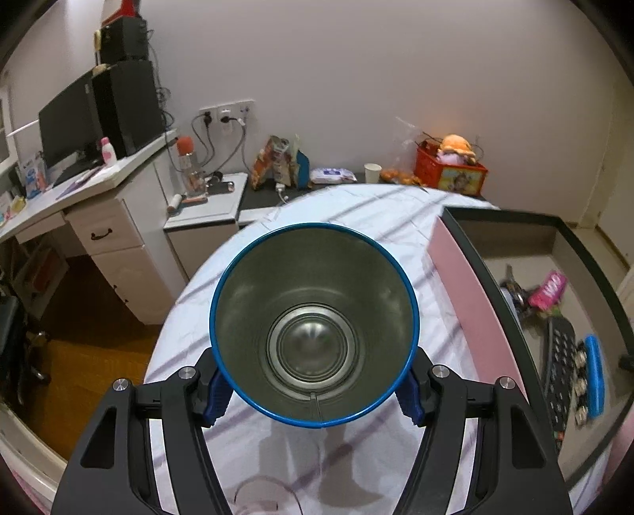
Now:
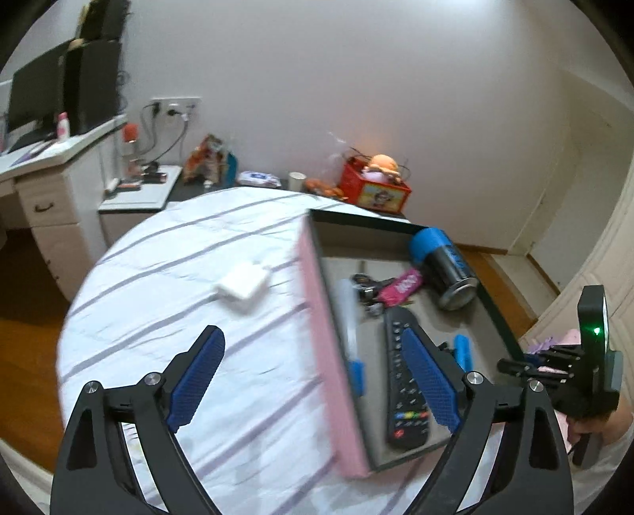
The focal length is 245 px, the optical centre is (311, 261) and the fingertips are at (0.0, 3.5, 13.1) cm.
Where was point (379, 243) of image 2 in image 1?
[517, 238]
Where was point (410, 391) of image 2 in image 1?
[557, 407]
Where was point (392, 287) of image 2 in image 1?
[540, 291]
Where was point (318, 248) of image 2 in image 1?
[475, 252]
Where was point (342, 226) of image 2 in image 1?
[479, 222]
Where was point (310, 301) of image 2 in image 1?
[464, 321]
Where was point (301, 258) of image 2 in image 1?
[437, 266]
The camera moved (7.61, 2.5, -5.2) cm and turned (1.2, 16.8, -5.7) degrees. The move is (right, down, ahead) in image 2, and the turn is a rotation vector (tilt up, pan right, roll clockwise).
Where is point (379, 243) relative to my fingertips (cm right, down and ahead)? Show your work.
Match in image 1: (517, 238)
Lens distortion: too large to triangulate
Estimated depth ≈ 35.2 cm
Right of the camera ≈ 10.0 cm
Down from the camera ≈ -2.6 cm
Offset = (right, down, depth) − fingertips = (10.0, -2.6, 35.2) − (0.0, 3.5, 13.1) = (10.0, -6.1, 22.1) cm
Between the fingers? no
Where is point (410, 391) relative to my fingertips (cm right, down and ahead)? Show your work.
Match in image 1: (557, 407)
Lens distortion: too large to triangulate
Estimated depth ≈ 18.7 cm
Right of the camera ≈ 9.0 cm
Down from the camera ≈ 11.9 cm
Offset = (right, down, depth) − fingertips = (9.0, 11.9, 18.7) − (0.0, 3.5, 13.1) = (9.0, 8.4, 5.6) cm
Between the fingers? no
